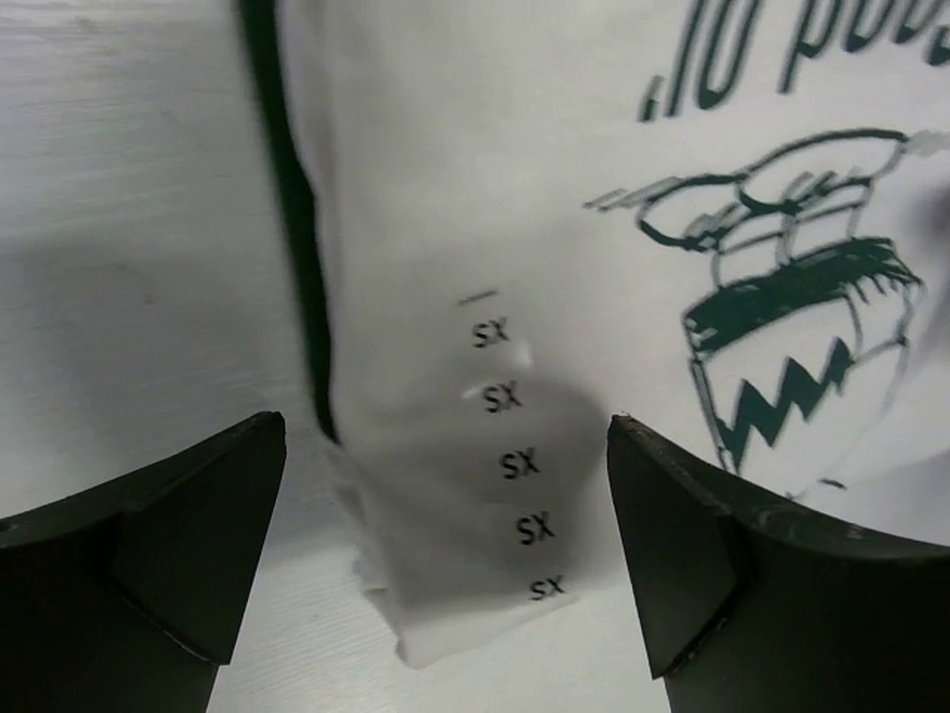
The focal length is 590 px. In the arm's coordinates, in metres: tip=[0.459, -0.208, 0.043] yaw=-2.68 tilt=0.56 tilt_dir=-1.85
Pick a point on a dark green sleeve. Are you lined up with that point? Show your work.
Dark green sleeve: at (297, 238)
Going straight down, the gripper lands at: (442, 427)
Offset right in the image ≈ -0.027 m
Offset up in the image ≈ 0.046 m
Image right, in the arm's axes = (cos(yaw), sin(yaw)) = (cos(-2.68), sin(-2.68)) = (-0.895, -0.445)
Image up, in the arm's axes = (-sin(yaw), cos(yaw)) = (0.445, -0.895)
Move = offset right * image right + offset up * image up = -0.027 * (-0.895, -0.445) + 0.046 * (0.445, -0.895) = (0.045, -0.029) m
Goal = tip + move = (0.459, -0.208) + (0.045, -0.029) = (0.504, -0.237) m
Distance to move = sqrt(0.045^2 + (-0.029)^2) = 0.054 m
Lined up (within 0.02 m)? 0.054 >= 0.02, so no
